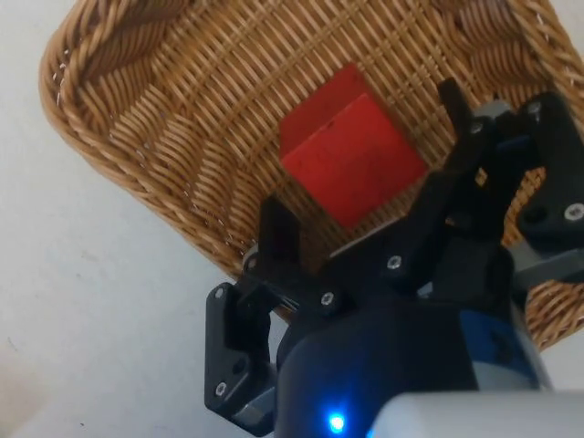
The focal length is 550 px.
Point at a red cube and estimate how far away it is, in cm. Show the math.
Pixel: (343, 150)
Endpoints: (300, 182), (389, 117)
Span in the image = √((389 - 300)² + (182 - 117)²) = 110 px
True span ≈ 4.9 cm
Depth = focal length × true span / span in the image = 550 × 4.9 / 110 = 24.5 cm
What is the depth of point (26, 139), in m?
0.311
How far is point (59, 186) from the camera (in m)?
0.328
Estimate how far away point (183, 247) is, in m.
0.356
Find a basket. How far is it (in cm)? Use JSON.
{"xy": [171, 93], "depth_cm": 28.8}
